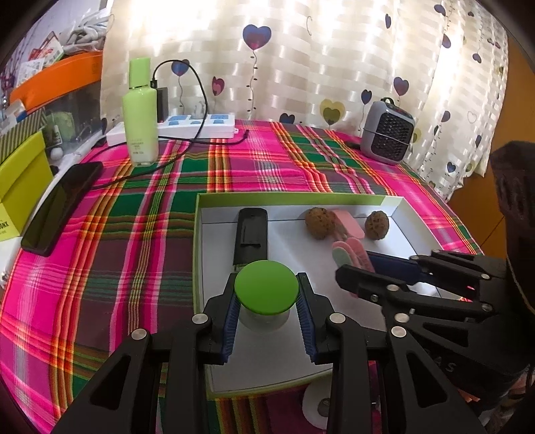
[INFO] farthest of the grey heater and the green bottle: the grey heater
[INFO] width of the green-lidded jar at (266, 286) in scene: 3.0 cm
